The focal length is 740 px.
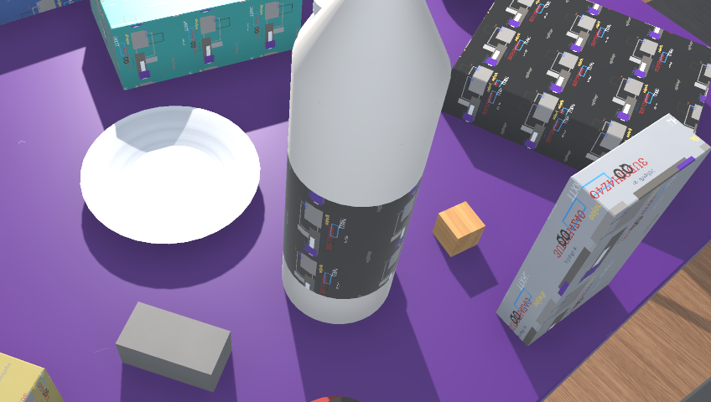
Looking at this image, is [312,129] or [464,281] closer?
[312,129]

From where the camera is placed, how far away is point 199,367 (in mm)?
502

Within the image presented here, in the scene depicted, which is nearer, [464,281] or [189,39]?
[464,281]

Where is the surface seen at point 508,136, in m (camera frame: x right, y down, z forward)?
(0.144, -0.061, 0.693)

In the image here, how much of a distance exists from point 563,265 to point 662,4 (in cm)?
132.3

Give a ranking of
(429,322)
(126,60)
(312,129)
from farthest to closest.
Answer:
(126,60) > (429,322) > (312,129)

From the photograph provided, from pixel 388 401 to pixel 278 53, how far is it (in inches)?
14.50

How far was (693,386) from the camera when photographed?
1.584 meters

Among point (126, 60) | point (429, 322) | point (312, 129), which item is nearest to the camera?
point (312, 129)

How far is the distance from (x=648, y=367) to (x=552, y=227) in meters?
1.276

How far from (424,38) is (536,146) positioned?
0.342m

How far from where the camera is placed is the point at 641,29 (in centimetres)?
72.6

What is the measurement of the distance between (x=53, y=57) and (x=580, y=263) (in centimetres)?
51.7

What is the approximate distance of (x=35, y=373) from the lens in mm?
456

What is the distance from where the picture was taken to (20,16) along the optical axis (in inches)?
28.44

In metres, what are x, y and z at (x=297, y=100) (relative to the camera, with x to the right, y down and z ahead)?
(-0.032, -0.055, 0.403)

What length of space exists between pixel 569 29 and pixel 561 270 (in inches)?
12.36

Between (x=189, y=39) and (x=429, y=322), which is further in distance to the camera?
(x=189, y=39)

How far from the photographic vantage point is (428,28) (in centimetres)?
37.6

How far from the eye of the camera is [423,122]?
0.398m

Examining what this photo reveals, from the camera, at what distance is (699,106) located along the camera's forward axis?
669 millimetres

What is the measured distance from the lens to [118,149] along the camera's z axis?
628 mm

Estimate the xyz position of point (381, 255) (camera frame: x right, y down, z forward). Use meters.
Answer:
(0.017, 0.037, 0.498)
